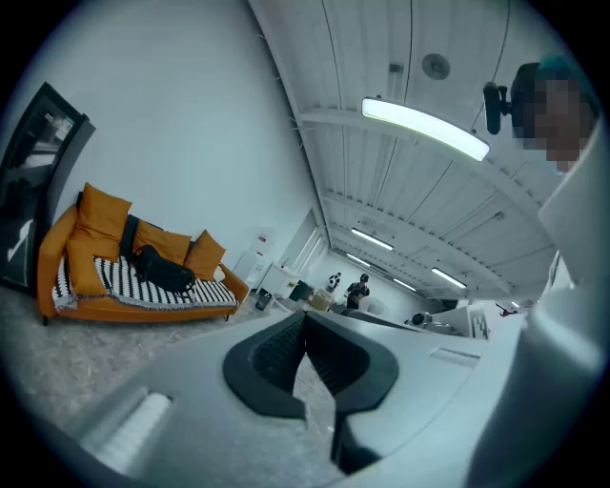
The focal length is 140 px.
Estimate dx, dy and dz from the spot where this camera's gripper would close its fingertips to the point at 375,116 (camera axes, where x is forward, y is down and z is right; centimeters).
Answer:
(88.5, -120.1, 63.4)

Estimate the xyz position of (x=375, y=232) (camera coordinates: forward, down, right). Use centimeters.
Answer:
(379.7, -25.9, 196.2)

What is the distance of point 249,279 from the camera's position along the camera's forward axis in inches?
82.53

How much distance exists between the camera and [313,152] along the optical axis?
2.278m

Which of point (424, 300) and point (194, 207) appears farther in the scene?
point (424, 300)

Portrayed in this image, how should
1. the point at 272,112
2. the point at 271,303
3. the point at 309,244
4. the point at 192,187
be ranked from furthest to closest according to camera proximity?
the point at 309,244
the point at 271,303
the point at 272,112
the point at 192,187

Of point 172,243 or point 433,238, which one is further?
point 433,238

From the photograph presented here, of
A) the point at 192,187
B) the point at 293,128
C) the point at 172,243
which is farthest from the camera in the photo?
the point at 293,128

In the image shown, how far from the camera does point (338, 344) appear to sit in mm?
73

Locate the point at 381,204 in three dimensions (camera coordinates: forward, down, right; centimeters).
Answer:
(271.9, -76.4, 158.2)

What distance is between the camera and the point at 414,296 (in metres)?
5.151

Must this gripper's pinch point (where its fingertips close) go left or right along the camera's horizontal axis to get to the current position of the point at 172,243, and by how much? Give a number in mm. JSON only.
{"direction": "left", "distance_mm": 1183}

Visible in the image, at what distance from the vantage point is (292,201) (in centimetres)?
279.8

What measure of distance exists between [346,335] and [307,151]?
8.725ft

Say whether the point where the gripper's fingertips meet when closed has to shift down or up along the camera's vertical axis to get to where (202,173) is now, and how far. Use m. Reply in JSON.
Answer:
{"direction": "up", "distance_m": 0.722}

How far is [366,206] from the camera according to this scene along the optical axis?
3.016 metres

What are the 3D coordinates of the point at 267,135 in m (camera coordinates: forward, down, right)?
(1.591, -1.374, -0.492)

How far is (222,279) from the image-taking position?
1572 mm

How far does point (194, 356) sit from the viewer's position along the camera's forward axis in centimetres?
4.6

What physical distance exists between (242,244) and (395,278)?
6135 mm

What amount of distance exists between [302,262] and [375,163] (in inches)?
152.11

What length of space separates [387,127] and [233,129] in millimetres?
1613

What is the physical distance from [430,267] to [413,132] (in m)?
4.367

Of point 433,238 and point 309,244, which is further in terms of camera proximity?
point 309,244

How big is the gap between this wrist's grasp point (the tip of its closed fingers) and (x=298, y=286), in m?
4.089

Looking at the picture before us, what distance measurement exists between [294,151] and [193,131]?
63.64 inches

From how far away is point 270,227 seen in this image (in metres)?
2.299
